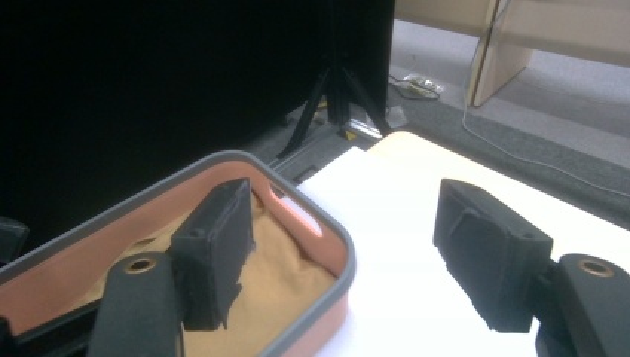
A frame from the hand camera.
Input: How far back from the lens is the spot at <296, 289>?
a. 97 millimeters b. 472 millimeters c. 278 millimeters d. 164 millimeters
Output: c.
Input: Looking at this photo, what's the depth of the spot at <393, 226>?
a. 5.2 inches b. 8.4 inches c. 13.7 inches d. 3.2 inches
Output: c.
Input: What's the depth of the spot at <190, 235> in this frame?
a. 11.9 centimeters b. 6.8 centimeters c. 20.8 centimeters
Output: b.
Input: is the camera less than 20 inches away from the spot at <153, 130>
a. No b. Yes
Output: a.
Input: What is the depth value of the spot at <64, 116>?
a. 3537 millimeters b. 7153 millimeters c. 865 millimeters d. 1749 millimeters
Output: c.
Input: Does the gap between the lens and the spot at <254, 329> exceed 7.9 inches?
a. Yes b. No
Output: a.
